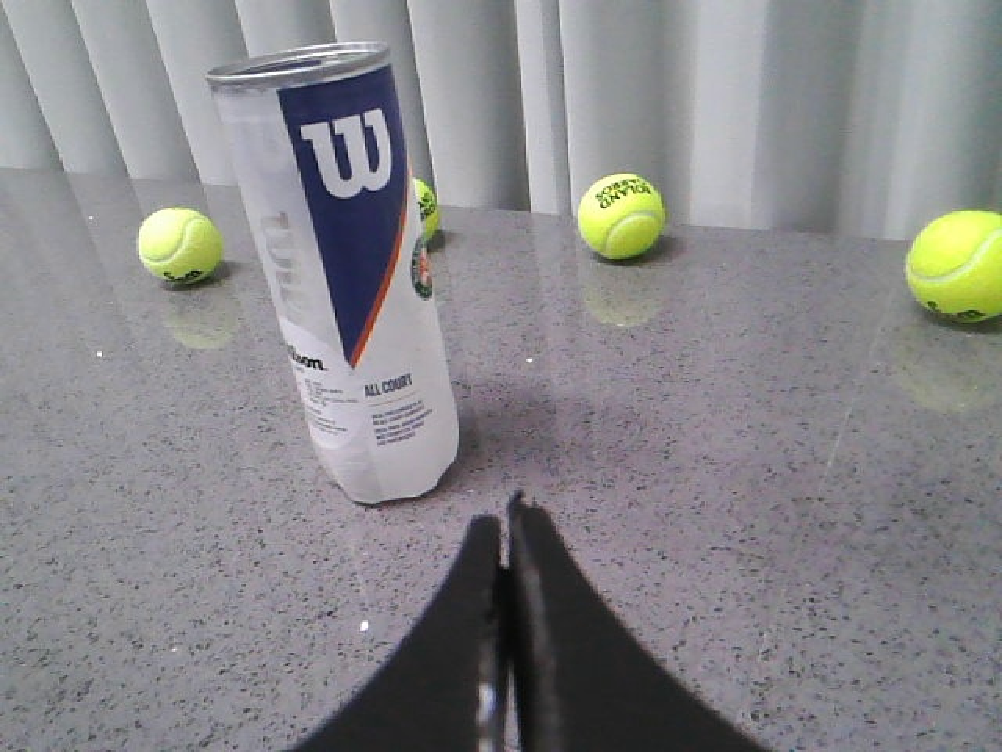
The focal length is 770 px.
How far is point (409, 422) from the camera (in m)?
0.36
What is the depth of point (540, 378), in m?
0.48
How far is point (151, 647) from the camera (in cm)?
32.6
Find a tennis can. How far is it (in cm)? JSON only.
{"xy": [310, 113], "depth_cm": 28.4}
